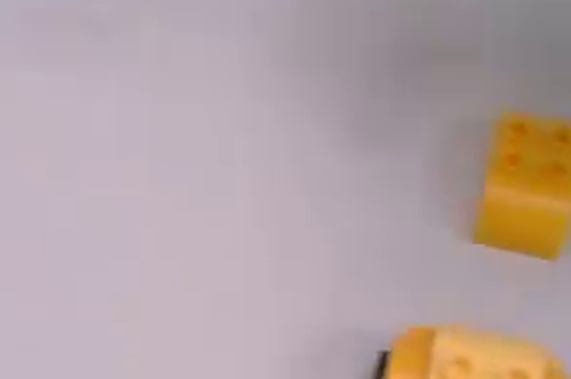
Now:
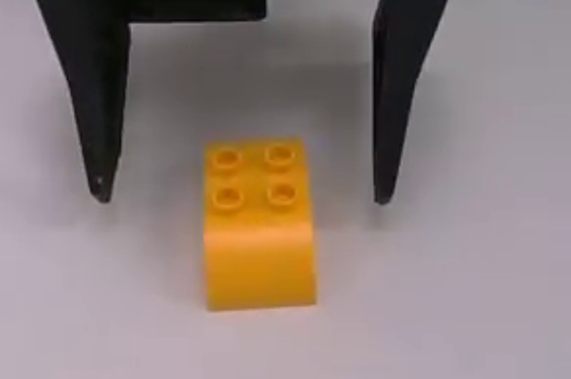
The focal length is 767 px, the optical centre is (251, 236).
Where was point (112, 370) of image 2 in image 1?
[391, 264]
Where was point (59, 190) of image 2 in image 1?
[372, 115]
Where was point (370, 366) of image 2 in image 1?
out of view
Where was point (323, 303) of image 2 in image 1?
[564, 263]
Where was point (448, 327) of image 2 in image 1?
out of view
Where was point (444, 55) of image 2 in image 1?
out of view
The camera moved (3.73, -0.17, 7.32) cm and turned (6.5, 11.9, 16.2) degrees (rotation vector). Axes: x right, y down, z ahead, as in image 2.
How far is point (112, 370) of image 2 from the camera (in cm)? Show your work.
Match in image 1: (391, 264)
Lens distortion: small
Without the rotation = (391, 264) rotated by (-6.5, -11.9, -16.2) degrees = (247, 332)
Disparity in x = 247 - 112 = 135 px
Pixels from centre = 247 - 251 = -4 px
Depth = (focal length * move right - pixels from centre * move ahead) / disparity = (767 * 3.73 - (-4) * 7.32) / 135 = (2860.91 - (-29.28)) / 135 = 2890.19 / 135 = 21.4 cm
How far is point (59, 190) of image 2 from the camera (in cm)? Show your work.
Match in image 1: (372, 115)
Lens distortion: small
Without the rotation = (372, 115) rotated by (-6.5, -11.9, -16.2) degrees = (187, 197)
Disparity in x = 187 - 59 = 128 px
Pixels from centre = 187 - 251 = -64 px
Depth = (focal length * move right - pixels from centre * move ahead) / disparity = (767 * 3.73 - (-64) * 7.32) / 128 = (2860.91 - (-468.48)) / 128 = 3329.39 / 128 = 26.0 cm
